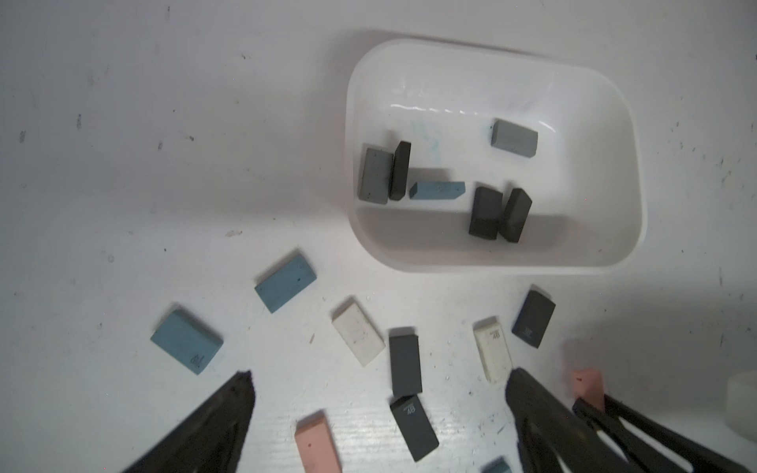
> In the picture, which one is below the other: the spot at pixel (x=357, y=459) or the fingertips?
the spot at pixel (x=357, y=459)
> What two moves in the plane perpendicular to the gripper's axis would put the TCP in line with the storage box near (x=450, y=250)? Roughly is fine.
7cm right, 4cm down
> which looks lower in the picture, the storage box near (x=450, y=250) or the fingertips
the fingertips
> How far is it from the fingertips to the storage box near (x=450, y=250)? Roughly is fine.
17cm
